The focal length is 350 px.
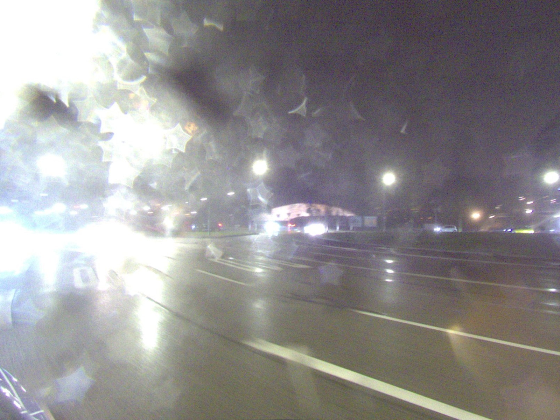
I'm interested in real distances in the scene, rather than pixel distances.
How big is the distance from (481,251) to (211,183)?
21805 mm

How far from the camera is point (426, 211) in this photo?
67.6 meters

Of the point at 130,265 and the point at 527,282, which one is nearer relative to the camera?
the point at 527,282

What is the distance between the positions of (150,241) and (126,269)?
1822 cm

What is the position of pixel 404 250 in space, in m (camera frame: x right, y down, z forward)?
(5.71, 1.80, 16.00)

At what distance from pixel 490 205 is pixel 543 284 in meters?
66.5

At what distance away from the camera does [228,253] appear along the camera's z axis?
52.5 ft

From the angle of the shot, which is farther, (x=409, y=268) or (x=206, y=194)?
(x=206, y=194)

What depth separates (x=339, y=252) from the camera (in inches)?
613

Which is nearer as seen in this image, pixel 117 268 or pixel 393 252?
pixel 117 268

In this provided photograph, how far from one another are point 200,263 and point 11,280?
5166 mm

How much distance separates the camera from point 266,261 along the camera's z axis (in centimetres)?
1235

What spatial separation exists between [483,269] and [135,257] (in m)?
12.6

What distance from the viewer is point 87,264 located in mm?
12315

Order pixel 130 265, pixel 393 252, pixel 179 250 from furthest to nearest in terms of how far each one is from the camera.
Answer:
pixel 179 250
pixel 393 252
pixel 130 265

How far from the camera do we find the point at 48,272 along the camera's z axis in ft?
33.5

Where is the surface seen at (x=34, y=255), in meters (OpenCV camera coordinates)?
(-11.31, 2.03, 16.25)

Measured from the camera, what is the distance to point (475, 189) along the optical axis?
219ft

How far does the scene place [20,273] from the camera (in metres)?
10.2

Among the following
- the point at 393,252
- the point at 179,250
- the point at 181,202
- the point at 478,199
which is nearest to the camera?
the point at 393,252

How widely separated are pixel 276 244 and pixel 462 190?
194 ft

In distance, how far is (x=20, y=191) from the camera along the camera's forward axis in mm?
56716

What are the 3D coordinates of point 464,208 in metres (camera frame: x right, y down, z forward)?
(35.60, -0.31, 66.81)
